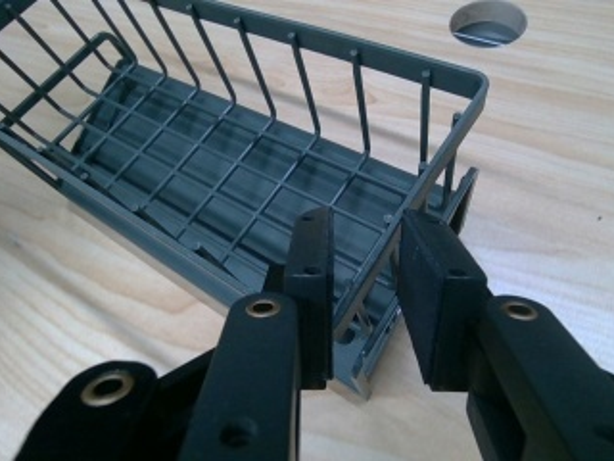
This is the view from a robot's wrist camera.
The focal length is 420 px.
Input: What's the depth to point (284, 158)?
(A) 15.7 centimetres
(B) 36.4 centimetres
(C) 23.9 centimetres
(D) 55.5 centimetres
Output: (C) 23.9 centimetres
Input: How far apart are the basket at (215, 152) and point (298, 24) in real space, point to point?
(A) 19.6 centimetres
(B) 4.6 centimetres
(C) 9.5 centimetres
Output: (C) 9.5 centimetres
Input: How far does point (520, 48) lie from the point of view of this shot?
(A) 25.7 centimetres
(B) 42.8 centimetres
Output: (A) 25.7 centimetres
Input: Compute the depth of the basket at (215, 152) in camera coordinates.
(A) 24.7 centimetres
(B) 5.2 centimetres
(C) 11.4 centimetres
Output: (A) 24.7 centimetres
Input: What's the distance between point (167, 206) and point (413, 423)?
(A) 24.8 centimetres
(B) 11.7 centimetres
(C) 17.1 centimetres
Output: (C) 17.1 centimetres
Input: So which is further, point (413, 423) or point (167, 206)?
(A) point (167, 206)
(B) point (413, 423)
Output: (A) point (167, 206)
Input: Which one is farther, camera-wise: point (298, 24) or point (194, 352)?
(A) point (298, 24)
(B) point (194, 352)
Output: (B) point (194, 352)
